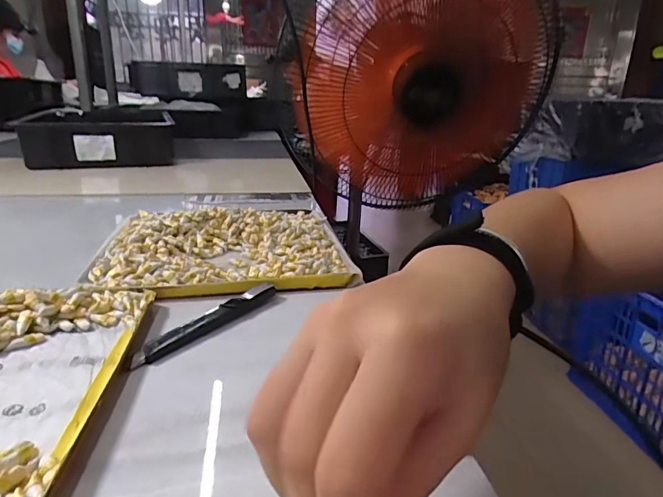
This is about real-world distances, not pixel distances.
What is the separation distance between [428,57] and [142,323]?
0.68 m

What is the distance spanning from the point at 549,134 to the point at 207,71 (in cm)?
131.3

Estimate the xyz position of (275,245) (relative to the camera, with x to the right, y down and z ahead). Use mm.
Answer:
(-59, -3, 464)

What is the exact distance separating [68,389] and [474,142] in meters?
1.19

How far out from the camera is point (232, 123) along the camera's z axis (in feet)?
4.84

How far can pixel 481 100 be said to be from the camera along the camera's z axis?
1.08 meters

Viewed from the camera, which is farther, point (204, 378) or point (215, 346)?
point (215, 346)

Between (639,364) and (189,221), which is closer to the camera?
(189,221)

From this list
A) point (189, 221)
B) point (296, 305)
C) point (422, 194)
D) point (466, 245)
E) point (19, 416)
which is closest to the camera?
point (466, 245)

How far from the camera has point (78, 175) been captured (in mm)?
863

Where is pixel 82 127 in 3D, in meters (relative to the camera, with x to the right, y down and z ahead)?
(-0.471, -0.228, 0.840)

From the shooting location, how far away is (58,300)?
326 millimetres

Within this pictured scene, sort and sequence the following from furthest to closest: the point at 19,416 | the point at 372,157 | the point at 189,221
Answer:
the point at 372,157 > the point at 189,221 > the point at 19,416

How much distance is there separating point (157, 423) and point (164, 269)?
0.576 ft

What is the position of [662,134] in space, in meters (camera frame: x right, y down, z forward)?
(1.291, -0.447, 1.733)

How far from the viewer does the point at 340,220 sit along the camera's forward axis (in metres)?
2.31

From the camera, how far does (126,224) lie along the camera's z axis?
0.49 metres

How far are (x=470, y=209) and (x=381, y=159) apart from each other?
186.2cm

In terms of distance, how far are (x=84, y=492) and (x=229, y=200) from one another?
534 millimetres

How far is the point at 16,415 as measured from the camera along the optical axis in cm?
23.4

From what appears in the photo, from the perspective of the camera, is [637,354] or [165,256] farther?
[637,354]

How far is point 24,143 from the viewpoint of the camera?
830 mm

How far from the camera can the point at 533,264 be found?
31.2 cm
